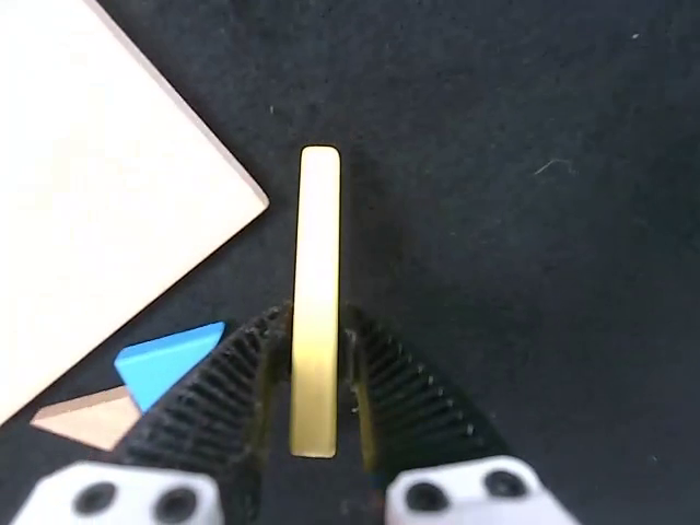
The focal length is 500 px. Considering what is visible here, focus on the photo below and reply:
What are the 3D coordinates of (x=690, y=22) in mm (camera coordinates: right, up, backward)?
(96, 65, -136)

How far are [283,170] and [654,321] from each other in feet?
0.45

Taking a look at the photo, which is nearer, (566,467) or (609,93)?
(609,93)

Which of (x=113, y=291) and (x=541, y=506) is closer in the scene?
(x=541, y=506)

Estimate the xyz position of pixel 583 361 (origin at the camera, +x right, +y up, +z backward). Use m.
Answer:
(0.084, -0.037, -0.176)

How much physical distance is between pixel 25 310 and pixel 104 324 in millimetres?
23

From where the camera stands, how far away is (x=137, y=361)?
0.504 feet

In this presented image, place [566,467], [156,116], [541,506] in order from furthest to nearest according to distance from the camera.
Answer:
[566,467], [156,116], [541,506]

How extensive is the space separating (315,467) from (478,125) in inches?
5.37

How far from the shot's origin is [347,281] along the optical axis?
15.8 centimetres

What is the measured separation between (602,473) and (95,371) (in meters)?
0.19

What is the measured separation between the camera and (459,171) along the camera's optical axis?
147mm

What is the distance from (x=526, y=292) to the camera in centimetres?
16.4

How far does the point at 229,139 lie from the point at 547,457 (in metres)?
0.17

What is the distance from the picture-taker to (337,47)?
0.13 metres

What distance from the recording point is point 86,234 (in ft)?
0.47

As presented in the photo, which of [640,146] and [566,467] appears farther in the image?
[566,467]

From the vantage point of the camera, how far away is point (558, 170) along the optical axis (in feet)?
0.49

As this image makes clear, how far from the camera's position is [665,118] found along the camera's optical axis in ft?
0.48

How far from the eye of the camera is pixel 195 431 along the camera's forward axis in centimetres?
8.9

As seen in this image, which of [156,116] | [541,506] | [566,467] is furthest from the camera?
[566,467]

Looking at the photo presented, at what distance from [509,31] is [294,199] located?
2.93 inches

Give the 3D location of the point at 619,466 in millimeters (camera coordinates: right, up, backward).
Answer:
(110, -84, -198)
